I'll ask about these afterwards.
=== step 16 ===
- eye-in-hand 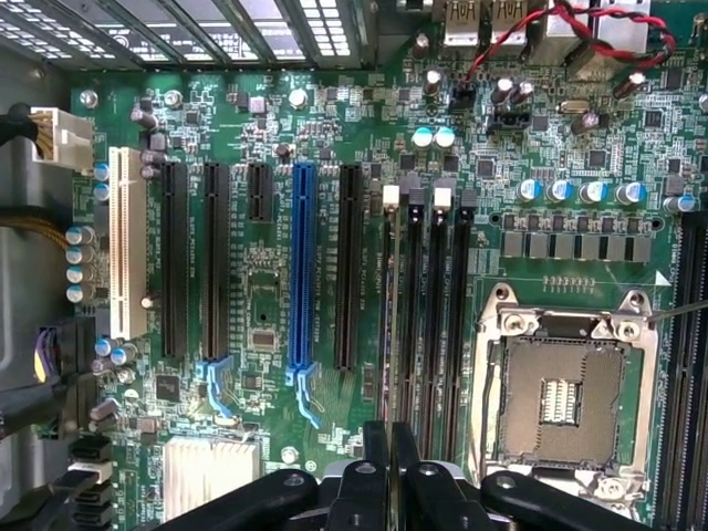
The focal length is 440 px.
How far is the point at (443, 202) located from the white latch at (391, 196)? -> 2.1 cm.
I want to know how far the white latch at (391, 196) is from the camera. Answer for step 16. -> 17.6 cm.
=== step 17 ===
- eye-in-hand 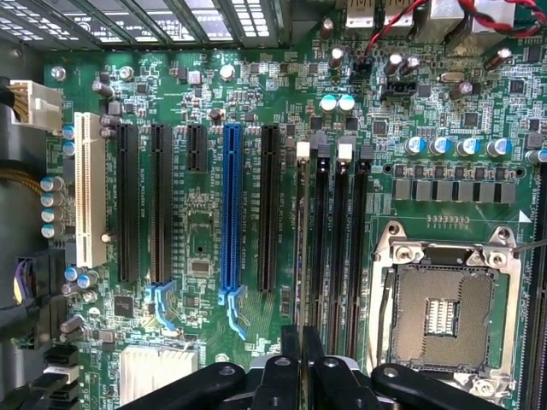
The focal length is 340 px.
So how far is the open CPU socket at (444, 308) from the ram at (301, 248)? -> 8.5 cm.
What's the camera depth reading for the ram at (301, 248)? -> 18.7 cm.
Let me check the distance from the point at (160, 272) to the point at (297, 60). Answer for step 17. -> 14.0 cm.
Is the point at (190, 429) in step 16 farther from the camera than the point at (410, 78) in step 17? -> Yes.
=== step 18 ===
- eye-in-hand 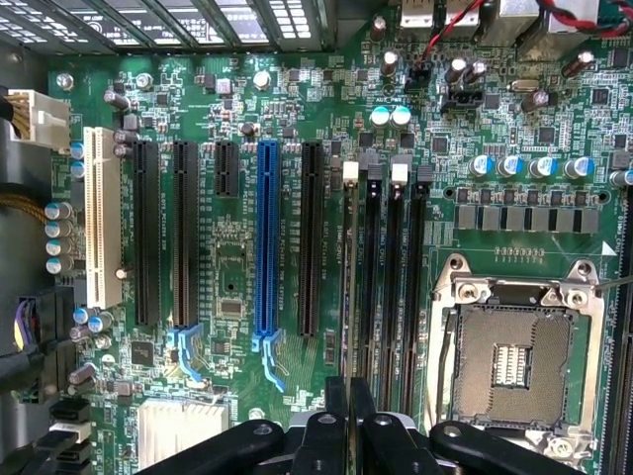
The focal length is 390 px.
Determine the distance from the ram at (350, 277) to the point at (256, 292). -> 4.5 cm.
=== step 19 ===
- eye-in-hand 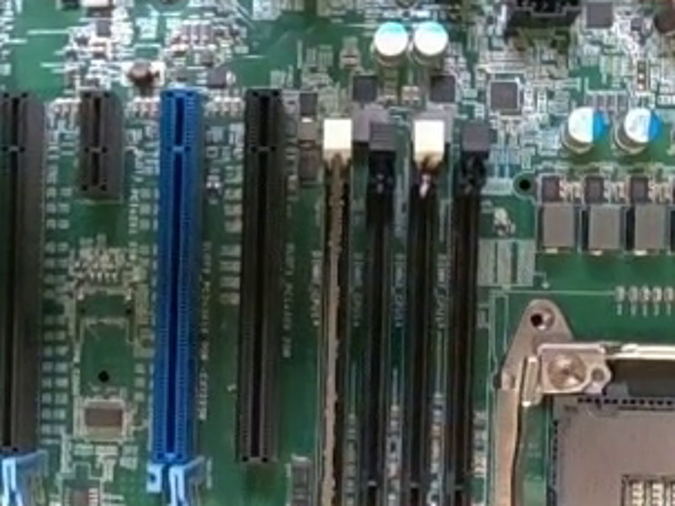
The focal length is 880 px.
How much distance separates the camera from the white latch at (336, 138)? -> 20.4 cm.
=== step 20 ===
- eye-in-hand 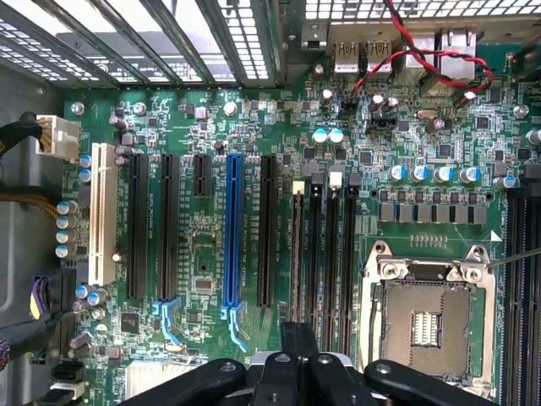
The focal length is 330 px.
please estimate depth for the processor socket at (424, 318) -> 19.7 cm.
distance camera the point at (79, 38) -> 15.2 cm.
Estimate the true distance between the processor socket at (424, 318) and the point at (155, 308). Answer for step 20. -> 16.0 cm.
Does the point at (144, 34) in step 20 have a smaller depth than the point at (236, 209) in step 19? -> Yes.
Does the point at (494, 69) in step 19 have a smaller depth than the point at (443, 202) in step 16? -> No.
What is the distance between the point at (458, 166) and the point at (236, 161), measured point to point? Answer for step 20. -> 13.2 cm.
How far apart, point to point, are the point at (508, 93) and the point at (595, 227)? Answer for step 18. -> 7.0 cm.
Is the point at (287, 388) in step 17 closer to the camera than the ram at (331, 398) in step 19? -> Yes.
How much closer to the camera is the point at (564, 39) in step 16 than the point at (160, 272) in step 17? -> 3.1 cm.
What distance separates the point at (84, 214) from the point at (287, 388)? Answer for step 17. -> 15.5 cm.
